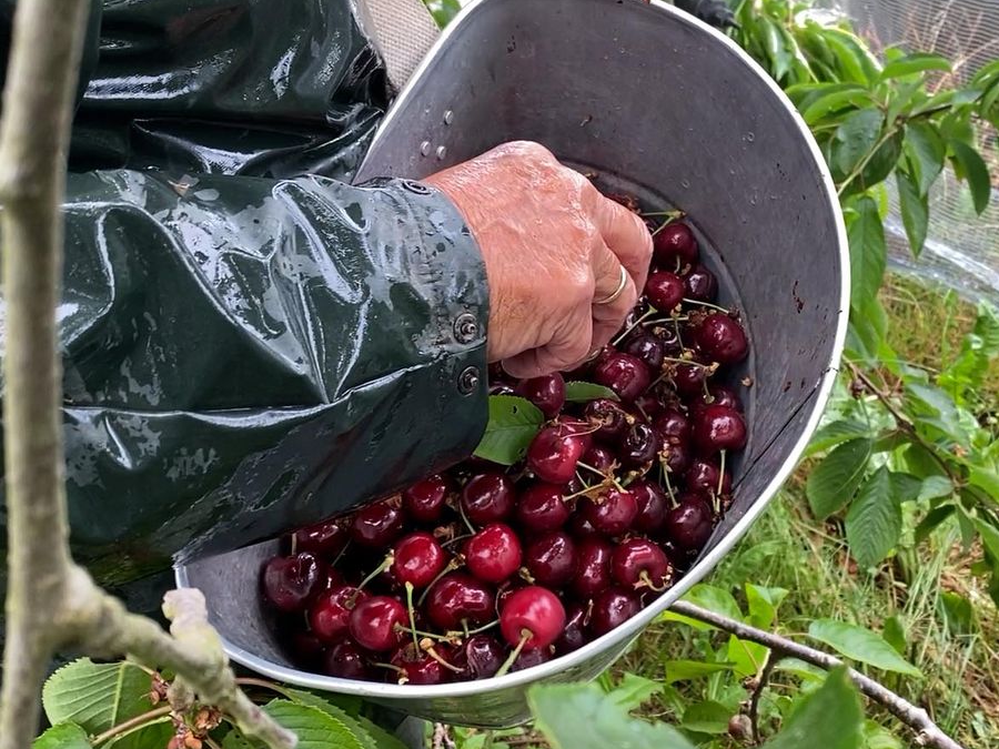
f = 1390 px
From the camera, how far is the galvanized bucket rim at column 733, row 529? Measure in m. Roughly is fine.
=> 0.66 metres
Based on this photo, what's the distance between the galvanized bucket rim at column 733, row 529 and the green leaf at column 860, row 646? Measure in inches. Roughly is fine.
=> 10 inches
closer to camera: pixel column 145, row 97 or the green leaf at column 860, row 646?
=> pixel column 145, row 97
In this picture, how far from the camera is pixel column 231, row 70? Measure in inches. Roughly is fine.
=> 30 inches
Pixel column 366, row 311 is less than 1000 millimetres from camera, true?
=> yes
